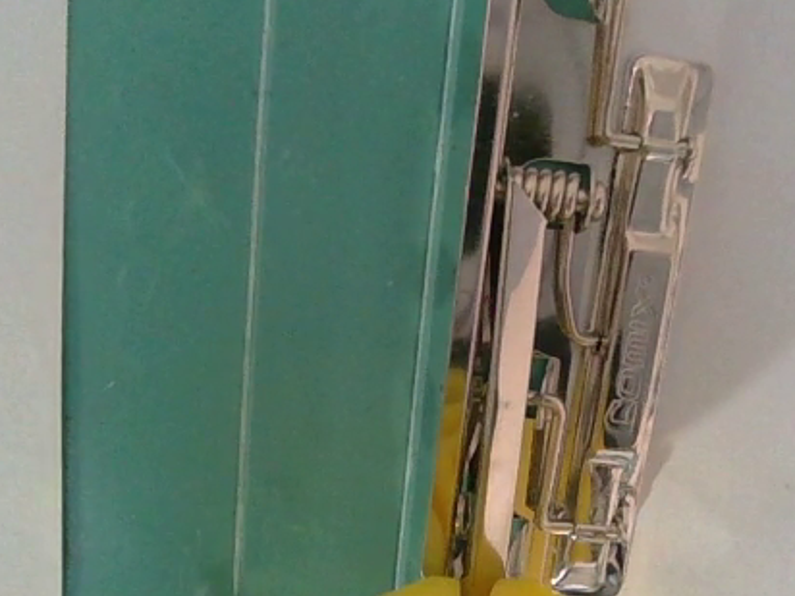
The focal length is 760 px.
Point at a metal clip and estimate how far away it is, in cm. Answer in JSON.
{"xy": [589, 149], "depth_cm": 8.3}
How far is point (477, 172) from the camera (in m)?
0.08
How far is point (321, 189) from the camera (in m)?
0.08
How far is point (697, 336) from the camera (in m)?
0.10
